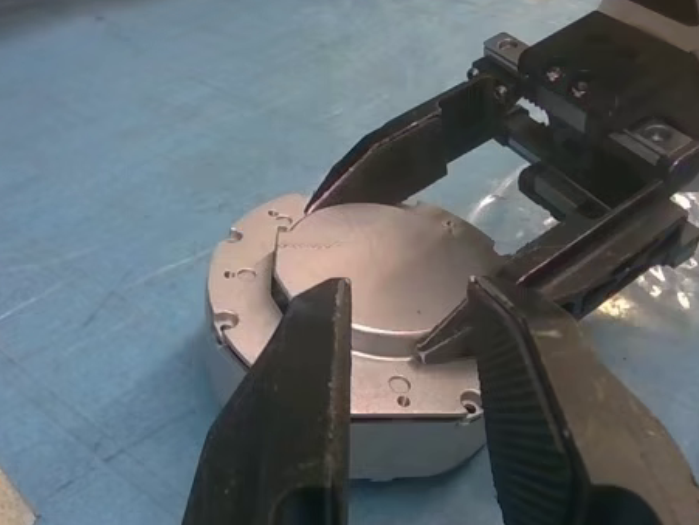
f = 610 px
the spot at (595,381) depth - 7.1 cm
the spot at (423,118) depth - 19.0 cm
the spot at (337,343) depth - 7.9 cm
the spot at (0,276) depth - 21.2 cm
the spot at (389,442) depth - 14.2 cm
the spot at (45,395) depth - 17.7 cm
